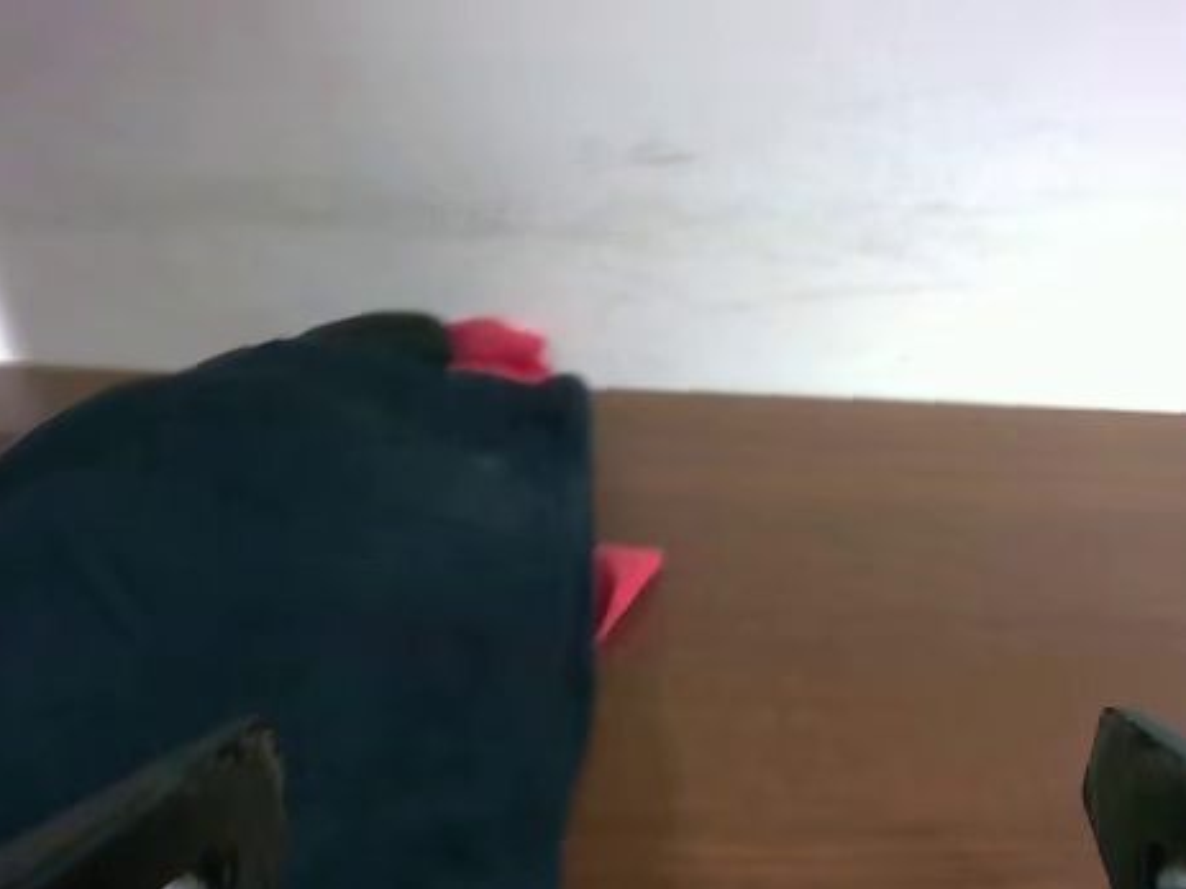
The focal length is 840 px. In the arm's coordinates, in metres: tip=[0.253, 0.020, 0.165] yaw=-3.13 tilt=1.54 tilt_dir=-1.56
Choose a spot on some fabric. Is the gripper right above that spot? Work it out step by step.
Fabric: pixel (275, 539)
Where the gripper would land: below the image
Gap right in the image ≈ -0.164 m
Gap up in the image ≈ 0.214 m
Image right, in the arm's axes = (cos(yaw), sin(yaw)) = (cos(-3.13), sin(-3.13)) = (-1.000, -0.012)
Image up, in the arm's axes = (-sin(yaw), cos(yaw)) = (0.012, -1.000)
Move = gap right * image right + gap up * image up = -0.164 * (-1.000, -0.012) + 0.214 * (0.012, -1.000) = (0.167, -0.212) m
Goal = tip + move = (0.253, 0.020) + (0.167, -0.212) = (0.420, -0.192) m
Length of the move = sqrt(0.167^2 + (-0.212)^2) = 0.270 m
Lined up (within 0.02 m)? 0.270 >= 0.02, so no
